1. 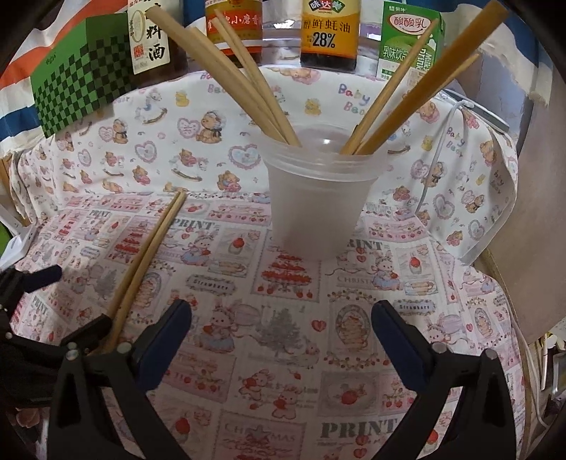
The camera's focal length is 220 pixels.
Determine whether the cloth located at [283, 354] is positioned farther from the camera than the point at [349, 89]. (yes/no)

no

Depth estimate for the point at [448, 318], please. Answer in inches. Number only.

5.4

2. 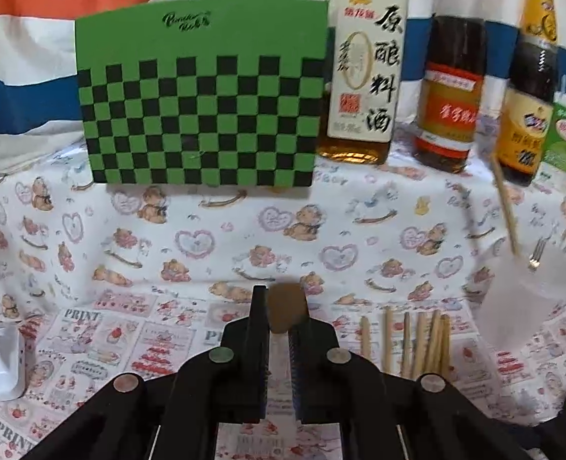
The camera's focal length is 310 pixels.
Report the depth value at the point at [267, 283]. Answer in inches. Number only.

11.7

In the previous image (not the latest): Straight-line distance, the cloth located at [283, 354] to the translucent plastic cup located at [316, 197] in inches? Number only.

4.2

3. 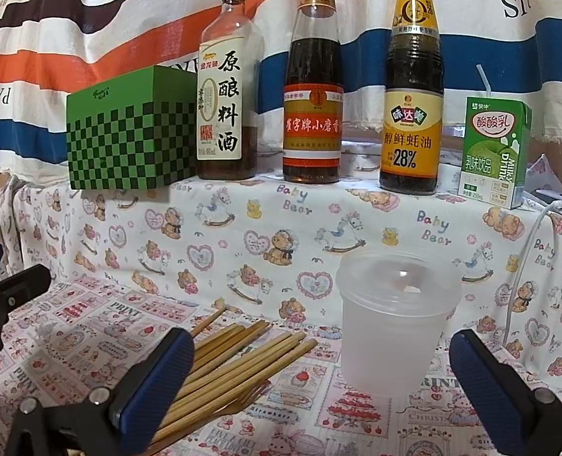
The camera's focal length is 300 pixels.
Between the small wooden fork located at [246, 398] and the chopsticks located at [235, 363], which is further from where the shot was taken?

chopsticks

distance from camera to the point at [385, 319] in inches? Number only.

6.9

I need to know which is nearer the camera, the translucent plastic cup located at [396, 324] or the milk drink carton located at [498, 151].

translucent plastic cup

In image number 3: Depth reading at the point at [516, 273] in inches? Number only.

9.0

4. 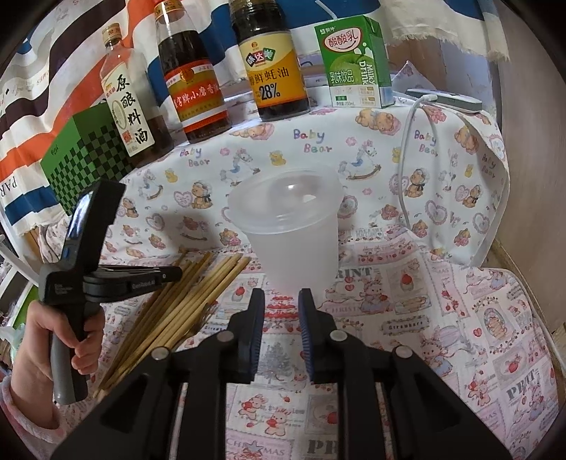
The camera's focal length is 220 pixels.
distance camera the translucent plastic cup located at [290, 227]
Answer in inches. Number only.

5.6

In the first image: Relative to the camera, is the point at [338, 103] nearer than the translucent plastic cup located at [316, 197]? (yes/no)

no

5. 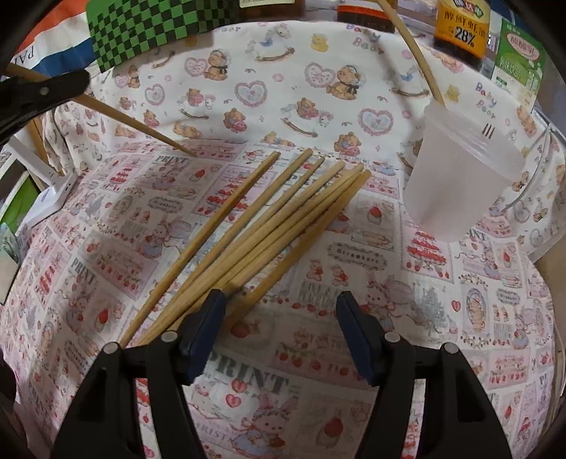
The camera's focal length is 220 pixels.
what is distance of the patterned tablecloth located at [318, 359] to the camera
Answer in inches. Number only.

4.3

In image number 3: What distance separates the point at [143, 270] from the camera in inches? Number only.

14.3

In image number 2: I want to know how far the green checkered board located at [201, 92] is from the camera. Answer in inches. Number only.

6.9

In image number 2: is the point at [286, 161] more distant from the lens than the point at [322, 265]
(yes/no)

no

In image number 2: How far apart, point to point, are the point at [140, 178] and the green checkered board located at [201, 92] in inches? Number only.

3.2

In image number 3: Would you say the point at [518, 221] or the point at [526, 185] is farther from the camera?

point at [526, 185]

